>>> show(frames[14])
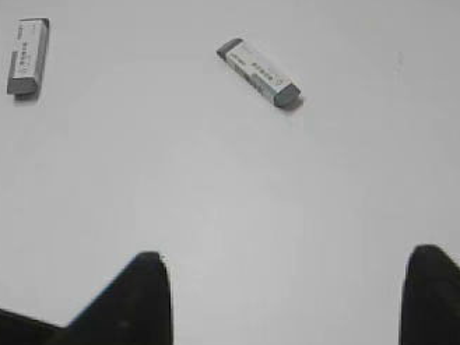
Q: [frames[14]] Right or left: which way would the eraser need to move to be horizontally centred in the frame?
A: right
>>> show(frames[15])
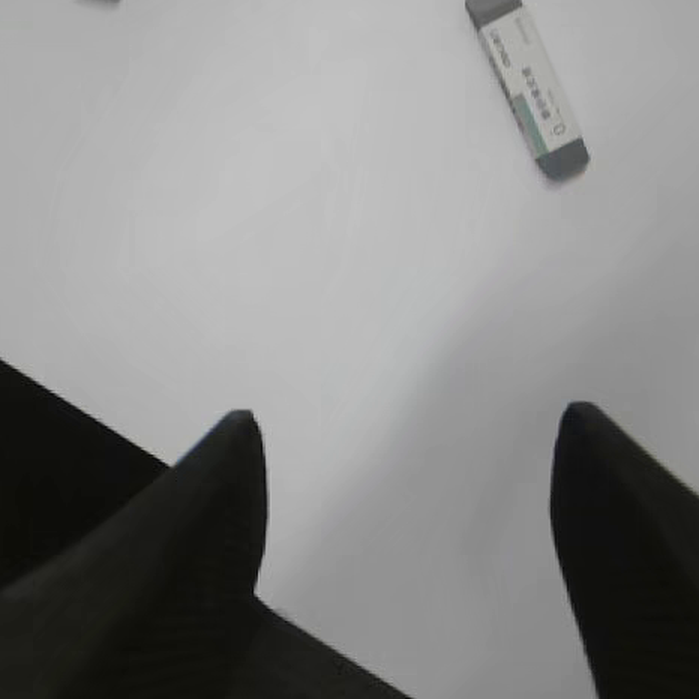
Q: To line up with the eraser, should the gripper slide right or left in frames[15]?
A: right
